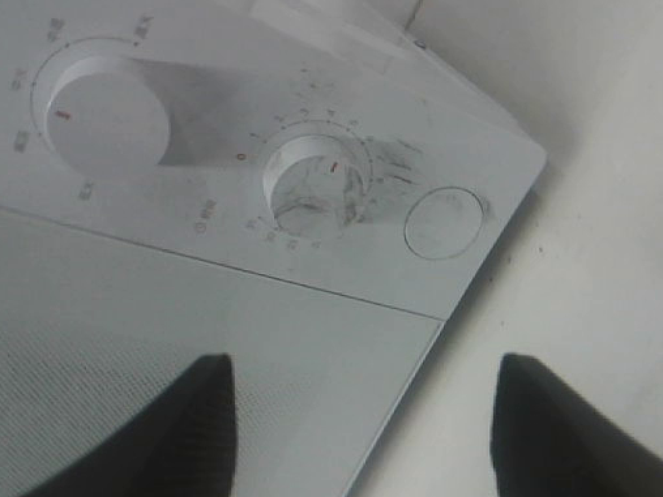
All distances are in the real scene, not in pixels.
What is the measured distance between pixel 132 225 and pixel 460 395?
0.170 metres

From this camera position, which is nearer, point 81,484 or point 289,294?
point 81,484

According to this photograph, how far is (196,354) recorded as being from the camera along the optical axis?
284 millimetres

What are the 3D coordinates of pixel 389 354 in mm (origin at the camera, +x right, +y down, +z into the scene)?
(27, 50, 308)

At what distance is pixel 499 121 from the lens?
271 millimetres

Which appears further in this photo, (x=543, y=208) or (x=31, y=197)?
(x=543, y=208)

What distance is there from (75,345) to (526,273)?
0.633 ft

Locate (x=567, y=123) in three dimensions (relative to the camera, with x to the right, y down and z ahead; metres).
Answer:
(0.108, -0.057, 0.293)

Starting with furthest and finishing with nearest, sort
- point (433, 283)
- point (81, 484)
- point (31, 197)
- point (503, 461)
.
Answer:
point (433, 283) → point (31, 197) → point (503, 461) → point (81, 484)

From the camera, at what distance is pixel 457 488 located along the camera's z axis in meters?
0.298

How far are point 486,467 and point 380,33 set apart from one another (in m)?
0.229

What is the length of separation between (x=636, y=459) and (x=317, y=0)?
0.317m

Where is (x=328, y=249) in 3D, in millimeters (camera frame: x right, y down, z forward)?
(-1, 1, 269)

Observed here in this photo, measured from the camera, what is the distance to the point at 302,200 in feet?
0.772

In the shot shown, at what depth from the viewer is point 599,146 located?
0.888ft

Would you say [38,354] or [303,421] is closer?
[38,354]

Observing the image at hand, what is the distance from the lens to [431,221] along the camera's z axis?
0.894 ft

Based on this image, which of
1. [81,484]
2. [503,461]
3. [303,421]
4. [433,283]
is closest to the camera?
[81,484]

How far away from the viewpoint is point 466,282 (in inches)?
11.59

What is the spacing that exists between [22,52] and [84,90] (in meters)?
0.026

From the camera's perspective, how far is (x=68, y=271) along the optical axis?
0.250 m

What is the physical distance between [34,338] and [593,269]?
22.1 centimetres

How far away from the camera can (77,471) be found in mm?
81
